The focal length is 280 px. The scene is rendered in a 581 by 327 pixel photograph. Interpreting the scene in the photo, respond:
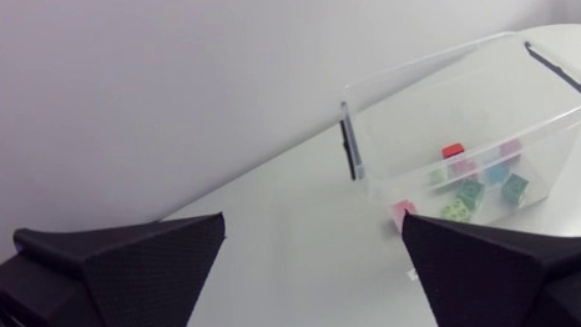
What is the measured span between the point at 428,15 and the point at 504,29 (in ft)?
0.99

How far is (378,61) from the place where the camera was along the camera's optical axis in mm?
553

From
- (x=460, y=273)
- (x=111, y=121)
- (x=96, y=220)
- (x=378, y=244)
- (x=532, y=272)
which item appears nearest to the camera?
(x=532, y=272)

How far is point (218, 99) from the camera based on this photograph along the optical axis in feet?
1.72

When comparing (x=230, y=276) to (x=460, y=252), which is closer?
(x=460, y=252)

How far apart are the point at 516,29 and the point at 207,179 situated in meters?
0.95

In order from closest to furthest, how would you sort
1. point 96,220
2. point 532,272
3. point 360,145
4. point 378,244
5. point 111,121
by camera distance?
point 532,272, point 360,145, point 378,244, point 111,121, point 96,220

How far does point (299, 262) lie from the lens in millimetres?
403

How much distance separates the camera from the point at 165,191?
612 millimetres

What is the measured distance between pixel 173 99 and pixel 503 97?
56.6cm

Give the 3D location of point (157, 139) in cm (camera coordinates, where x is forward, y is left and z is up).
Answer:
(53.6, 27.4, 4.7)

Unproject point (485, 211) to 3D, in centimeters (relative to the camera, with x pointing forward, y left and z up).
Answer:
(27.3, -22.8, -6.1)

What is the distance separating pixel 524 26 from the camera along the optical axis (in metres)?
0.56

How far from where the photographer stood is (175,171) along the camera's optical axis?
0.59 m

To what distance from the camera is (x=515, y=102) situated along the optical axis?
31.8 centimetres

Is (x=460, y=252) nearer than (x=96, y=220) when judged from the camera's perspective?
Yes

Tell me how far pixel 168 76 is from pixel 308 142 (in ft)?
1.03

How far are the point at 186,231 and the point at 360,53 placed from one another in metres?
0.55

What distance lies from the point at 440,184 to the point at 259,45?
40.5cm

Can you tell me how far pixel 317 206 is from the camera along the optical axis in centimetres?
46.6

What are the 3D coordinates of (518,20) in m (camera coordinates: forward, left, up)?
(0.546, -0.660, 0.412)

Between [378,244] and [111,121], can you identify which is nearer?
[378,244]

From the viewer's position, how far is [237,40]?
46.6cm
